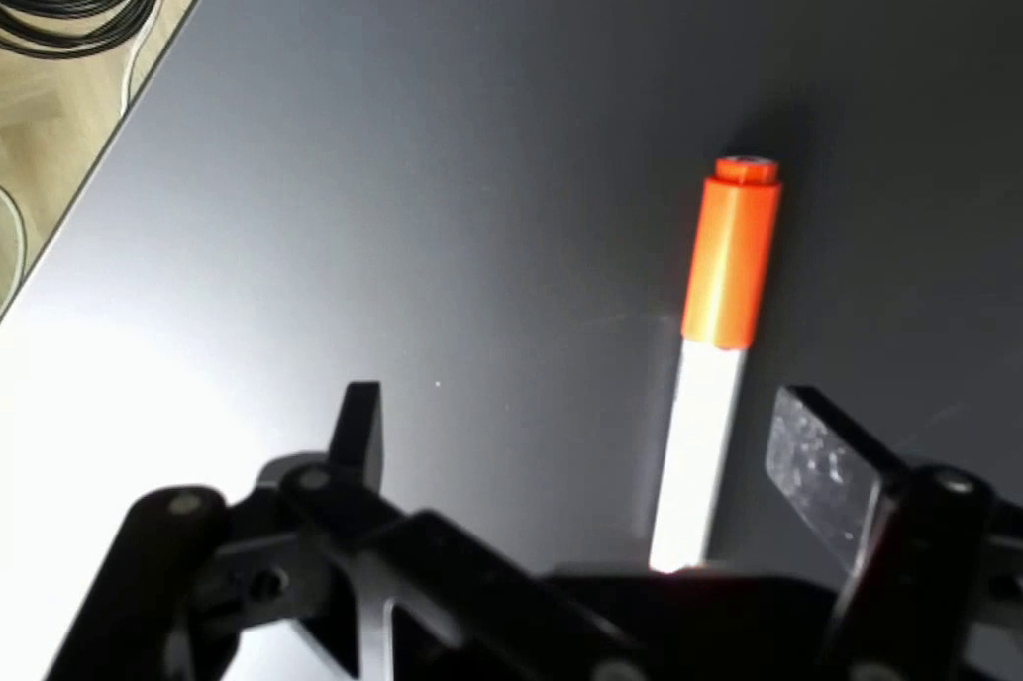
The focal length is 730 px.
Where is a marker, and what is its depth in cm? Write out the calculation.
Location: (713, 365)
Edges: (679, 358), (743, 370)
Size in pixels = sqrt((743 - 679)**2 + (370 - 358)**2) = 65 px
Real size ~ 1.7 cm
Depth = focal length * real size / size in pixels = 730 * 1.7 / 65 = 19.1 cm
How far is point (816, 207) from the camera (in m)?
0.200
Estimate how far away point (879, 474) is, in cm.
12.5
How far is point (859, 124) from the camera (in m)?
0.192
